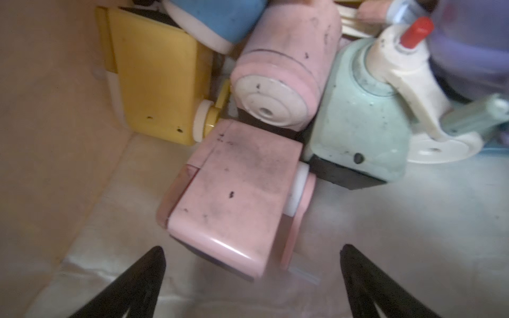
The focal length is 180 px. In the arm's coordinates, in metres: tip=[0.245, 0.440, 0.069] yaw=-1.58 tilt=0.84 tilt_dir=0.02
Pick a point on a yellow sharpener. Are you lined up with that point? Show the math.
Yellow sharpener: pixel (157, 82)
Spot straight below the gripper: (252, 258)
Error right in the picture ≈ -0.068 m
Error up in the picture ≈ 0.103 m
Picture right, in the arm's axes = (cos(yaw), sin(yaw)) = (cos(-1.58), sin(-1.58)) = (-0.009, -1.000)
Picture up, in the arm's axes = (-sin(yaw), cos(yaw)) = (1.000, -0.009)
Move = error right × picture right + error up × picture up = -0.068 × (-0.009, -1.000) + 0.103 × (1.000, -0.009) = (0.104, 0.067) m
New position = tip + move = (0.245, 0.440) + (0.104, 0.067) = (0.349, 0.507) m
Length of the move = √(0.104² + 0.067²) = 0.124 m
Lined up (within 0.02 m)? 0.124 ≥ 0.02, so no
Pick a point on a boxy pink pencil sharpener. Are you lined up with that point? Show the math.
Boxy pink pencil sharpener: pixel (237, 198)
Spot straight below the gripper: (252, 258)
Error right in the picture ≈ -0.008 m
Error up in the picture ≈ 0.027 m
Picture right, in the arm's axes = (cos(yaw), sin(yaw)) = (cos(-1.58), sin(-1.58)) = (-0.009, -1.000)
Picture up, in the arm's axes = (-sin(yaw), cos(yaw)) = (1.000, -0.009)
Move = error right × picture right + error up × picture up = -0.008 × (-0.009, -1.000) + 0.027 × (1.000, -0.009) = (0.027, 0.008) m
New position = tip + move = (0.245, 0.440) + (0.027, 0.008) = (0.272, 0.448) m
Length of the move = √(0.027² + 0.008²) = 0.028 m
Lined up (within 0.02 m)? 0.028 ≥ 0.02, so no
